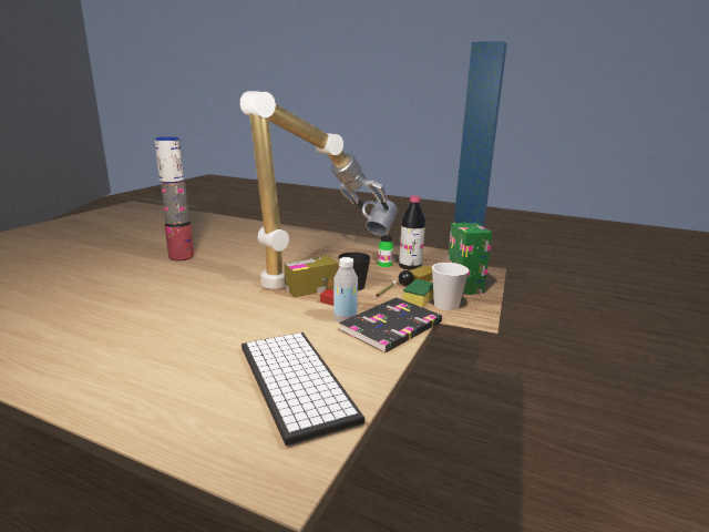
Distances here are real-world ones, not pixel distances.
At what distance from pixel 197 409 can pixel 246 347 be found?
0.181m

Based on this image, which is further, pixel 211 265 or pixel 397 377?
pixel 211 265

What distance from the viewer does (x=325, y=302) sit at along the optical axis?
1157mm

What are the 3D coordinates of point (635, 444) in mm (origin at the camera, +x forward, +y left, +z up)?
(1810, -1074, -684)

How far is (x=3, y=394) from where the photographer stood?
0.797 metres

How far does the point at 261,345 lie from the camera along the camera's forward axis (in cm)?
93.4

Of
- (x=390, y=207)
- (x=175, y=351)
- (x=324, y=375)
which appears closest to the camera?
(x=324, y=375)

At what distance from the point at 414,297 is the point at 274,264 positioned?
37.0cm

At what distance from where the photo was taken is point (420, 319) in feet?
3.458

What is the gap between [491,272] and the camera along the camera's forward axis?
4.567 ft

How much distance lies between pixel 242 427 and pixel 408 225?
0.785 m

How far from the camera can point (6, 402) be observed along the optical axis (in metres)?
0.777

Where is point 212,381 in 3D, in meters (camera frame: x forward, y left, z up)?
(0.844, 0.254, -0.206)

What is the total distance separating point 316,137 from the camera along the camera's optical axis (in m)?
1.223

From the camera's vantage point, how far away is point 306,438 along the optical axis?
707mm

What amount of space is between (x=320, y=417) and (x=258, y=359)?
20.2 centimetres

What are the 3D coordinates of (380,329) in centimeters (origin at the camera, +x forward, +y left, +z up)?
(100.6, -5.5, -13.5)

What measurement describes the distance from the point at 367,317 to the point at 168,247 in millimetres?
698

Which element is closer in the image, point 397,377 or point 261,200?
point 397,377

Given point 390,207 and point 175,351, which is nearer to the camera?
point 175,351

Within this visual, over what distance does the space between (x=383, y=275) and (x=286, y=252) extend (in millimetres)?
354

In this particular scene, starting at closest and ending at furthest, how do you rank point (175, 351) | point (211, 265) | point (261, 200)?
point (175, 351) → point (261, 200) → point (211, 265)

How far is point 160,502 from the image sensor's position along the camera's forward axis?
1.508 metres
